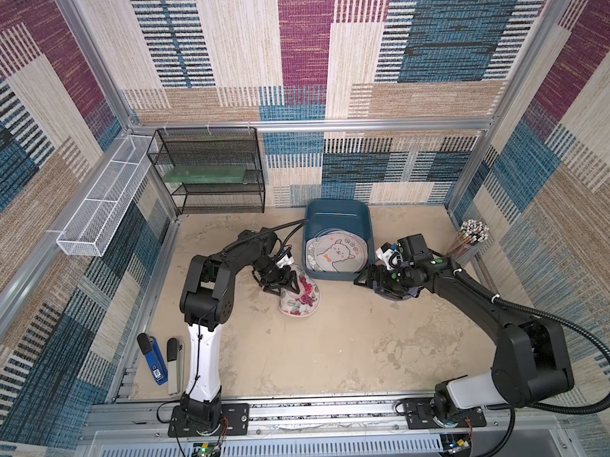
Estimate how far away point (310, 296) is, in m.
0.963
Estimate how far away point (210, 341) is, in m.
0.595
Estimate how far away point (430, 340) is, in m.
0.880
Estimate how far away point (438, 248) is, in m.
1.087
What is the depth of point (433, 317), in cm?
92.6
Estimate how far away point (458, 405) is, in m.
0.631
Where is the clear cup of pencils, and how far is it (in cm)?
(473, 232), 89.9 cm
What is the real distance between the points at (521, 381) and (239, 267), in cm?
54.5
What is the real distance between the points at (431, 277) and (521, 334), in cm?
20.3
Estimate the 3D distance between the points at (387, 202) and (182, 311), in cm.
96.6
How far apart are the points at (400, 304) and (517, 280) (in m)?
0.362
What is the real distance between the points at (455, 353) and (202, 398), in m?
0.707
